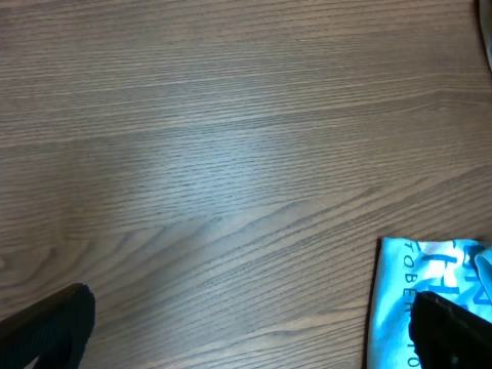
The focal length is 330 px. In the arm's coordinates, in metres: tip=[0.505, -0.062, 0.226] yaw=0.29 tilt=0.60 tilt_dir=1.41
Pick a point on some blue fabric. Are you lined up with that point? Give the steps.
Blue fabric: at (477, 275)
Spot straight below the gripper: (182, 239)
Offset right in the image ≈ 0.330 m
Offset up in the image ≈ -0.044 m
Image right, in the arm's axes = (cos(yaw), sin(yaw)) = (cos(0.29), sin(0.29)) = (0.958, 0.286)
Image up, in the arm's axes = (-sin(yaw), cos(yaw)) = (-0.286, 0.958)
Move = offset right * image right + offset up * image up = 0.330 * (0.958, 0.286) + (-0.044) * (-0.286, 0.958) = (0.329, 0.052) m
Goal = tip + move = (0.505, -0.062) + (0.329, 0.052) = (0.834, -0.010) m
Distance to move = sqrt(0.329^2 + 0.052^2) = 0.333 m
Lined up (within 0.02 m)? 0.333 >= 0.02, so no
